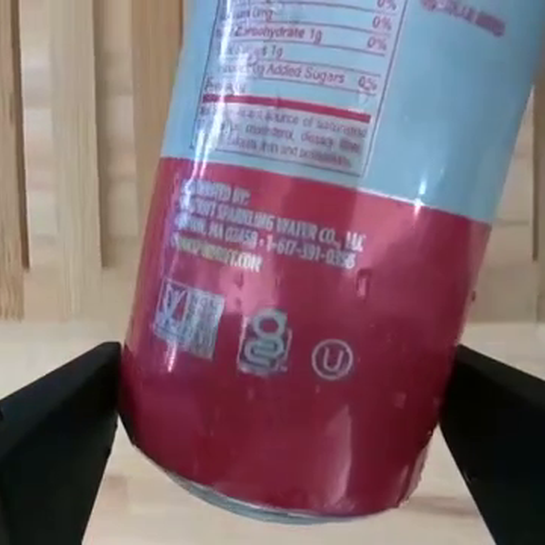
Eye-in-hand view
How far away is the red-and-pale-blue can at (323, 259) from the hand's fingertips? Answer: 4.1 cm.
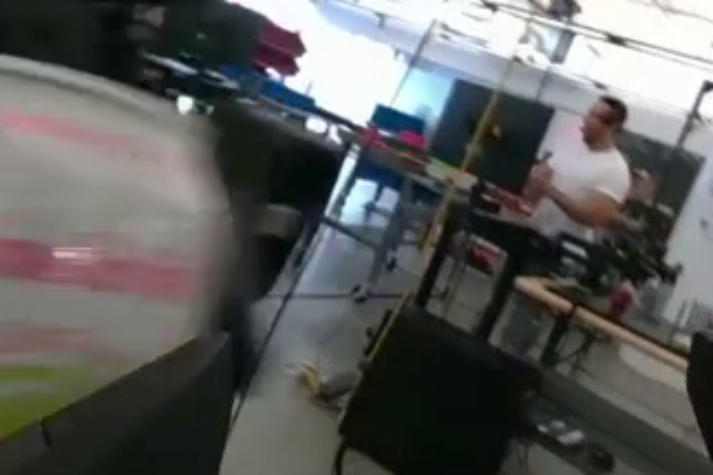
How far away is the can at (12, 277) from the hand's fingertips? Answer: 6.9 cm.
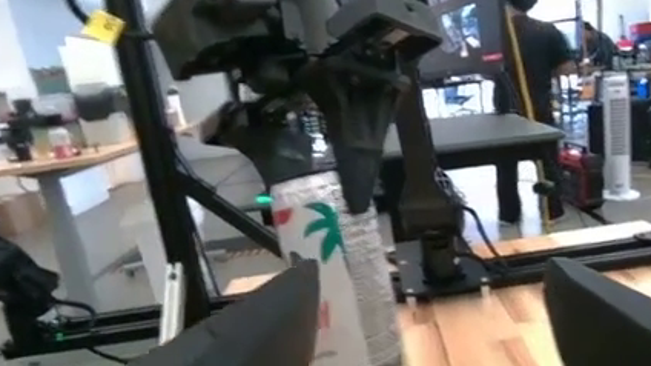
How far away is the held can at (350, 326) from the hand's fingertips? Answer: 17.1 cm.
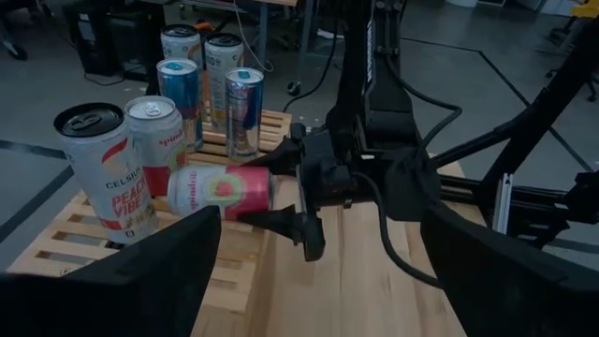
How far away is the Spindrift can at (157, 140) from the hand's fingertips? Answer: 30.5 cm.
